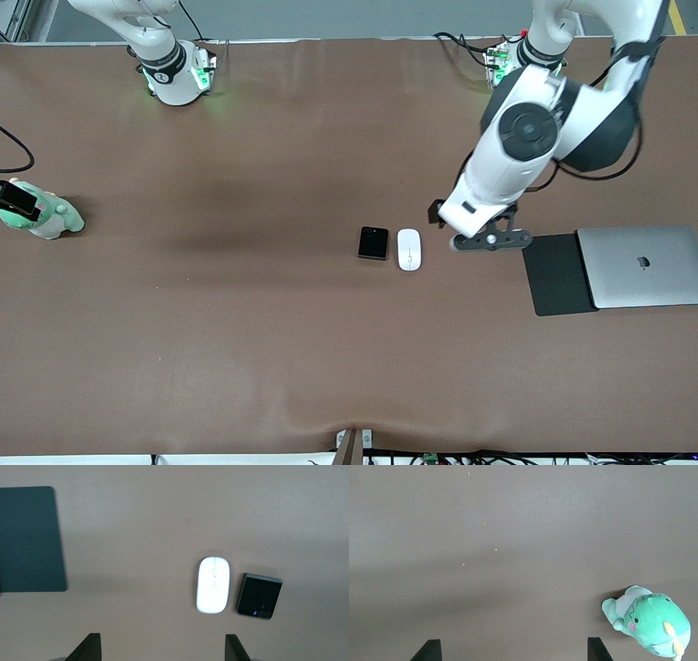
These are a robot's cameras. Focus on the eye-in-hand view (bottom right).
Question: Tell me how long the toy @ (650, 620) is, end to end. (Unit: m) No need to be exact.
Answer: 0.15 metres

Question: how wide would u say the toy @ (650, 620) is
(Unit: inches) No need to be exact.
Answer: 4 inches

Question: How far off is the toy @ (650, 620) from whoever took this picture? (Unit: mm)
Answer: 422 millimetres

